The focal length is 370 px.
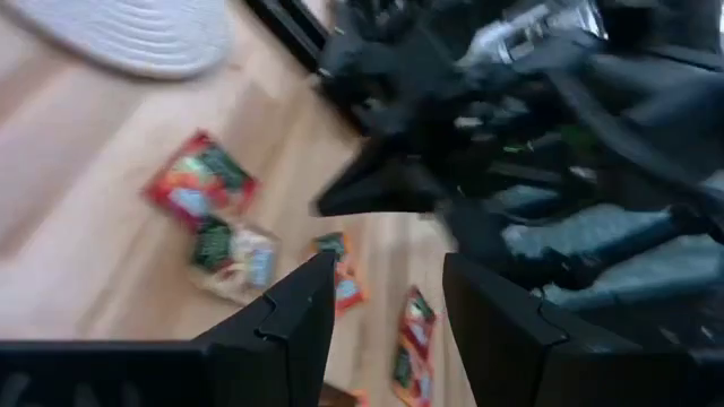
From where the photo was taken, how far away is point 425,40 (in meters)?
0.191

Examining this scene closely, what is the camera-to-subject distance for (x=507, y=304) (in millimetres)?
73

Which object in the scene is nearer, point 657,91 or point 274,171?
point 657,91

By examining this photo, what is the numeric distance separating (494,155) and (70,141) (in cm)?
26.1

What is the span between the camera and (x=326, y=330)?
87 mm

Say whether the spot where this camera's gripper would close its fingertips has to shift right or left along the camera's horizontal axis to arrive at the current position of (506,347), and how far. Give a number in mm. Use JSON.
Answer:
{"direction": "right", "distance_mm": 18}

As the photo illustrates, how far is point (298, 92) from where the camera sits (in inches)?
16.65

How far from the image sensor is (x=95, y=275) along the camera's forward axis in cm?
20.7

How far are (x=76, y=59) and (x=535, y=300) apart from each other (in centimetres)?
30.0

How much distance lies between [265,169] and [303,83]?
0.491 ft

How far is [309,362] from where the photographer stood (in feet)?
0.233

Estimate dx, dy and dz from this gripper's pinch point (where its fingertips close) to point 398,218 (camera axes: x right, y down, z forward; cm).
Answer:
(3.8, -0.3, 40.6)

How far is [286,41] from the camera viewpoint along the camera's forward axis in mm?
433

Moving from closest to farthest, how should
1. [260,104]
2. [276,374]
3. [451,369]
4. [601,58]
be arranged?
1. [276,374]
2. [601,58]
3. [260,104]
4. [451,369]

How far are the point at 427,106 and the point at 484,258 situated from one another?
83 mm

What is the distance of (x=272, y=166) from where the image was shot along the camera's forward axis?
0.349m

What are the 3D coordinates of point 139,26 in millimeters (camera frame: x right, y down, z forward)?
(-171, -138, 276)

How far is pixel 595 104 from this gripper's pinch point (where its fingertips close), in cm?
14.2

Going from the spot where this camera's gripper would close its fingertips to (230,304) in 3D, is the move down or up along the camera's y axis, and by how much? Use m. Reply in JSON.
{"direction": "down", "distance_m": 0.052}

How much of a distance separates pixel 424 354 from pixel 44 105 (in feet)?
1.390

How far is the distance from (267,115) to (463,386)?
43.5 cm

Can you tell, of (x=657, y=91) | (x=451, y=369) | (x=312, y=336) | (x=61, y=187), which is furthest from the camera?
(x=451, y=369)

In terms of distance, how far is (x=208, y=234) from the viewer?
26.7 cm

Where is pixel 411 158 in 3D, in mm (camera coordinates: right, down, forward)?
(30, -31, 236)

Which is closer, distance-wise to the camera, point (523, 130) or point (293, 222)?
point (523, 130)

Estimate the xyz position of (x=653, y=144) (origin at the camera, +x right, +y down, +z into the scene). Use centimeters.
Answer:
(13.0, -2.8, 16.3)

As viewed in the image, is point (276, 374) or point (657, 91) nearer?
point (276, 374)
